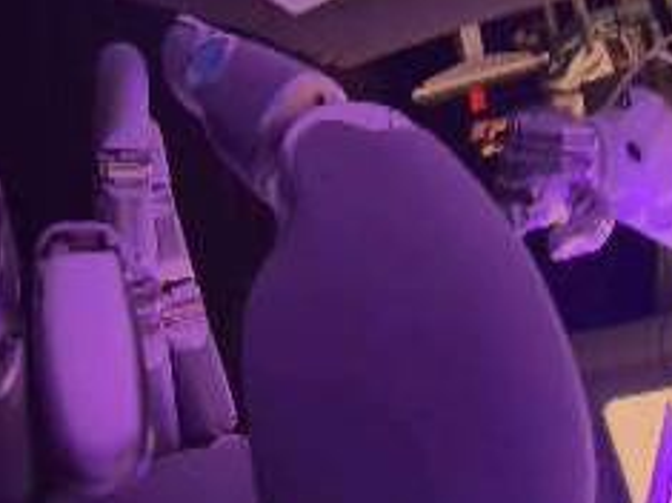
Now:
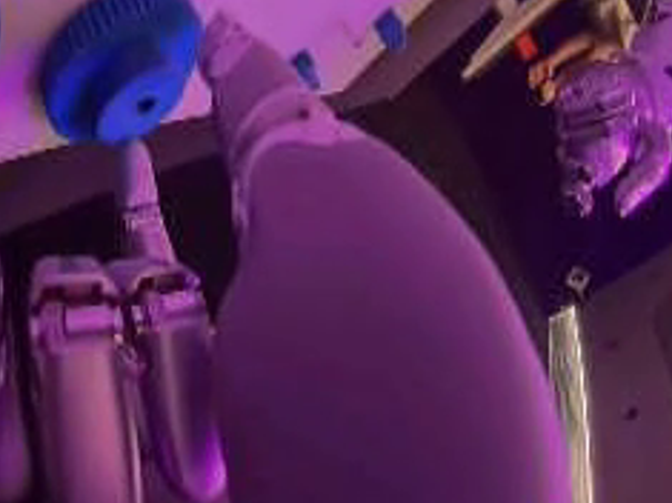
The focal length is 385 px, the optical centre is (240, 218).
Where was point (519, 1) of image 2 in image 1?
[484, 50]
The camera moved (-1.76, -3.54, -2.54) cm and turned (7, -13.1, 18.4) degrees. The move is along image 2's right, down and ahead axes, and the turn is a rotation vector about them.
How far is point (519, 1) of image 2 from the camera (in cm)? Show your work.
In image 1: (484, 50)
Lens distortion: too large to triangulate
Depth by eye ~ 117.0 cm
